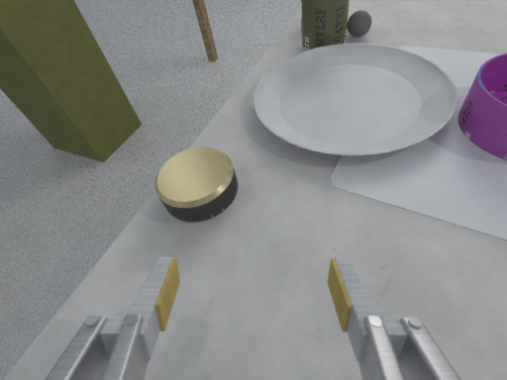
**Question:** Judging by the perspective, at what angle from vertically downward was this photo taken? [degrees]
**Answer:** 40 degrees

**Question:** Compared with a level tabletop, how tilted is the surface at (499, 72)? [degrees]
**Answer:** 90 degrees

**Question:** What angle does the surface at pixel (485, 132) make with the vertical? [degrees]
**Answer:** 0 degrees

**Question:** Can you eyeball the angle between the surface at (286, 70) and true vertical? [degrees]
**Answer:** 63 degrees

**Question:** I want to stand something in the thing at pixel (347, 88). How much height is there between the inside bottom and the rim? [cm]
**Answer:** 1.6cm

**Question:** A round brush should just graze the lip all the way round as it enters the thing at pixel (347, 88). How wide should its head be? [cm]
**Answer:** 24.4cm

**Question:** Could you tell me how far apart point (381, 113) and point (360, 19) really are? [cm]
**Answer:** 21.6cm

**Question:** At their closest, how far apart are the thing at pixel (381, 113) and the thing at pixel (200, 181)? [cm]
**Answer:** 6.5cm

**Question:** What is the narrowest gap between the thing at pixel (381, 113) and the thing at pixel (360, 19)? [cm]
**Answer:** 5.3cm

